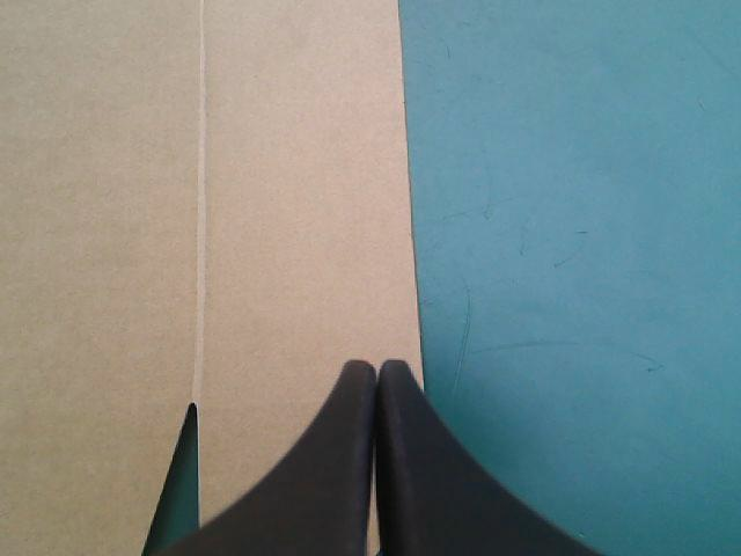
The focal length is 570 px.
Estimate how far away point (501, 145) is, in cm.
26.5
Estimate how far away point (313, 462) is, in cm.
8.0
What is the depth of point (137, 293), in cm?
26.8
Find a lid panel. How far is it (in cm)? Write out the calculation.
Position in the image: (232, 175)
Opposite edges: (206, 260), (412, 260)
Size in the image = 412 - 206 = 206 px
True size ~ 9.6 cm
Distance from the camera = focal length * true size / size in the image = 570 * 9.6 / 206 = 26.6 cm
